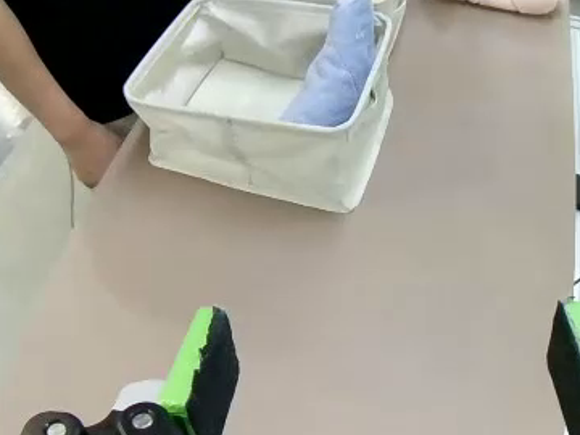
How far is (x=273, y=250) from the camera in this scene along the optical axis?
26.25 inches

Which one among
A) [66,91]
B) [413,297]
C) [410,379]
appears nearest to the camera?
[410,379]

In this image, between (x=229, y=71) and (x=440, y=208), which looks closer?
(x=440, y=208)

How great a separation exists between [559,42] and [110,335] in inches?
30.91

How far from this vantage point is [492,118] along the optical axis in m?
0.756

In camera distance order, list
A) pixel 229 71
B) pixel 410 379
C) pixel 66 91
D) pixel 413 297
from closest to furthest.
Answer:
pixel 410 379 < pixel 413 297 < pixel 229 71 < pixel 66 91

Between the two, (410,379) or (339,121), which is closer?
(410,379)

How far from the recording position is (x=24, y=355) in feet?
1.992

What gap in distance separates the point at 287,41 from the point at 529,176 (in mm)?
365

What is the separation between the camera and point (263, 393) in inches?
22.61

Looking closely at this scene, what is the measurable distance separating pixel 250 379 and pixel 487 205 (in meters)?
0.346

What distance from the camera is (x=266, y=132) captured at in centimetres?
61.1

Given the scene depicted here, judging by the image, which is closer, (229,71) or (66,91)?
(229,71)

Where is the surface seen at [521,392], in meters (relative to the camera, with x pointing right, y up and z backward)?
(0.231, -0.185, -0.549)

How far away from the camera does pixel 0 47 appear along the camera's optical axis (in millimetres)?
709

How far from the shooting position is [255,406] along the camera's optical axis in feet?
1.859

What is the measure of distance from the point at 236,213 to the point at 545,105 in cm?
45.8

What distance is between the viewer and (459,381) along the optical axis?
56.4 centimetres

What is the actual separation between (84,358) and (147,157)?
0.279m

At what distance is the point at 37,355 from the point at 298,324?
0.297 meters

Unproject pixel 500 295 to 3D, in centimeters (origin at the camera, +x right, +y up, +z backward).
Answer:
(22.9, -9.0, -61.1)

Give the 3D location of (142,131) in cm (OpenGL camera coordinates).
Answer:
(-20.4, 11.4, -78.0)

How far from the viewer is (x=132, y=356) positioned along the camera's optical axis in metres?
0.604
